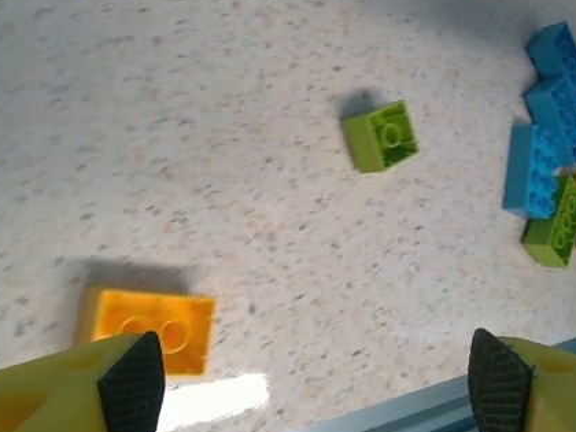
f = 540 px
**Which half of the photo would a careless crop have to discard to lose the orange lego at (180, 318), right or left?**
left

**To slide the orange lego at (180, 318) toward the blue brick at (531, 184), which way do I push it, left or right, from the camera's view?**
right

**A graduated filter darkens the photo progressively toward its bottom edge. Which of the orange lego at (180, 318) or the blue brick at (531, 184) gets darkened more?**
the orange lego

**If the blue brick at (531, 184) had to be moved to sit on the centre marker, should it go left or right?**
left

